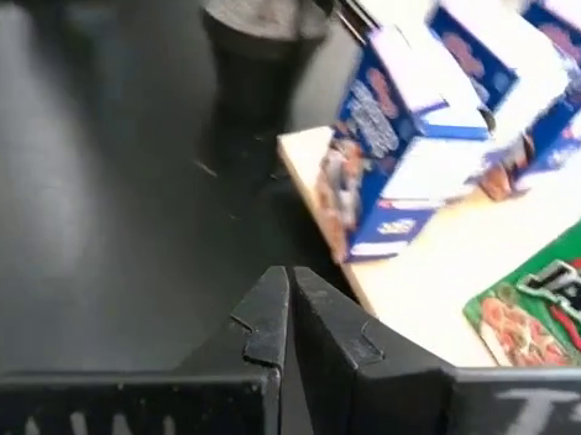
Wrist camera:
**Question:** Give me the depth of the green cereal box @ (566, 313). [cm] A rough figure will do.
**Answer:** That's 19 cm.

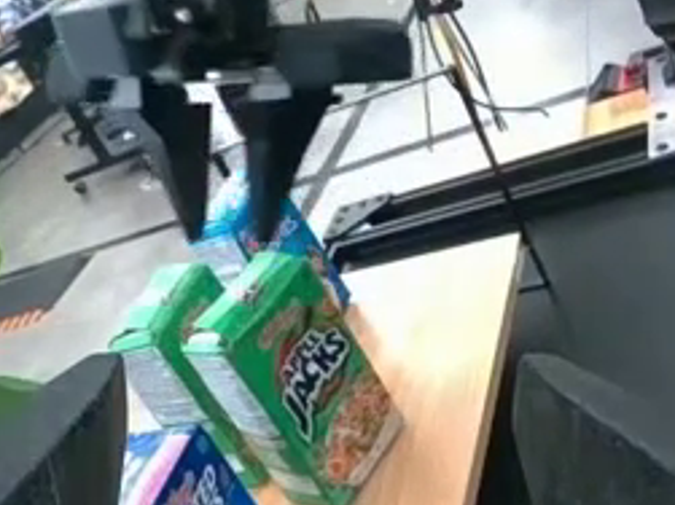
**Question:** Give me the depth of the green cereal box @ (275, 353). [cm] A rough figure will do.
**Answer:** That's 46 cm.

